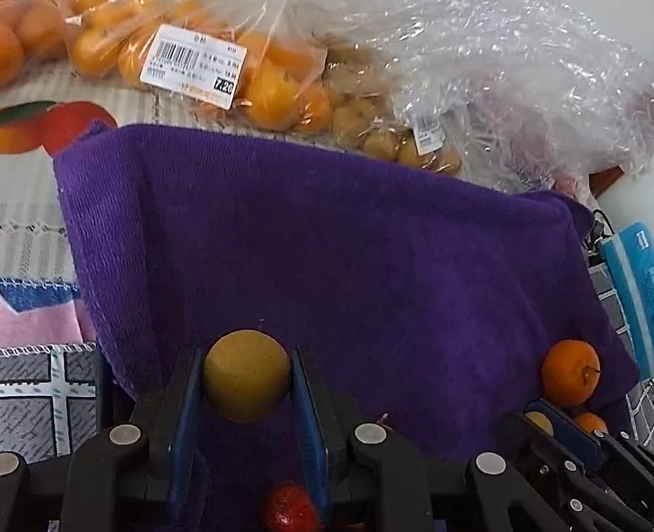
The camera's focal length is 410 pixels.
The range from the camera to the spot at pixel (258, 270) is 17.2cm.
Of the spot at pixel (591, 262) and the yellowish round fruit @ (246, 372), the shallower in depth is the yellowish round fruit @ (246, 372).
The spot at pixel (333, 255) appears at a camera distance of 19.7cm.
